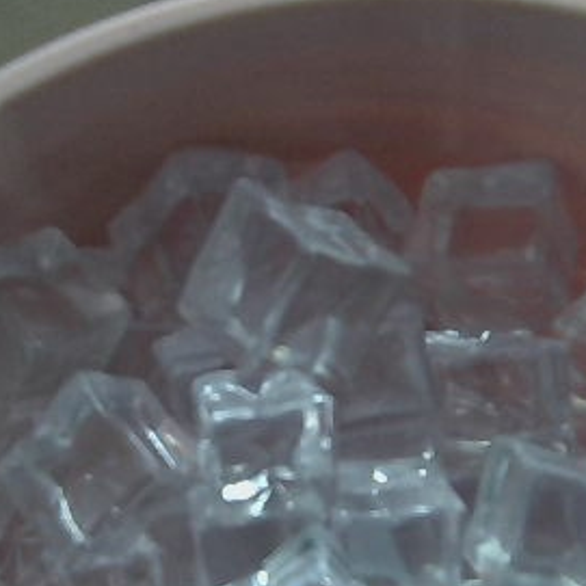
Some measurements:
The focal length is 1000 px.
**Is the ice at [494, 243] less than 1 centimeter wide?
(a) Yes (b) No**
(b) No

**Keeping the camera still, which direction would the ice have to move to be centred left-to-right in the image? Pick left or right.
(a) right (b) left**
(b) left

